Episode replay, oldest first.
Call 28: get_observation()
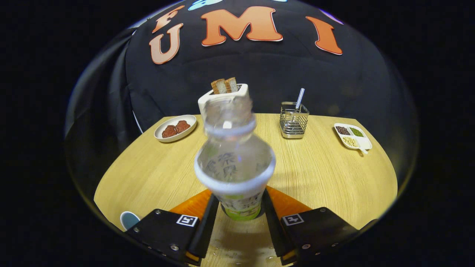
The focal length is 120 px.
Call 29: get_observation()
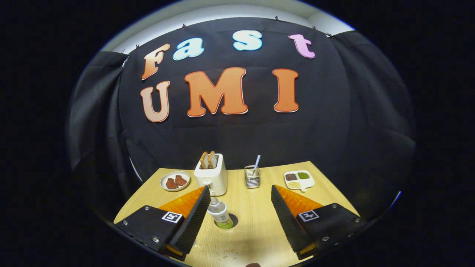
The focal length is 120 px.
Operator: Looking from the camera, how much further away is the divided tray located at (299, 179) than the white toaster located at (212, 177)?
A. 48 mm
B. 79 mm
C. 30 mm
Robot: B.
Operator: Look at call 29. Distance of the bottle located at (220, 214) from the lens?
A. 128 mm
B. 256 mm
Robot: B.
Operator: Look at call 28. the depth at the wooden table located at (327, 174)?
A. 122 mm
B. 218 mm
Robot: B.
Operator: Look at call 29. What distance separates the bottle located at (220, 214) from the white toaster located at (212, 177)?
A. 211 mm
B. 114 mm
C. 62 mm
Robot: A.
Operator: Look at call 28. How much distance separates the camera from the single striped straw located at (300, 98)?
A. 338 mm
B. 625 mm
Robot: A.
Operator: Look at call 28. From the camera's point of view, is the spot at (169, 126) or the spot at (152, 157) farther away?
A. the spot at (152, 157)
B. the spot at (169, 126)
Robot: B.
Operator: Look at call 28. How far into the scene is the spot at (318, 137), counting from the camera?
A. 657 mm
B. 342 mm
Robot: B.
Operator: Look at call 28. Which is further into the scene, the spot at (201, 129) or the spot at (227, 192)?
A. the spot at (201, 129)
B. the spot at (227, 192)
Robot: A.
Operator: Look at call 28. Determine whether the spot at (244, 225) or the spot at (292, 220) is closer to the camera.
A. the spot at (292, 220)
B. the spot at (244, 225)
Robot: A.
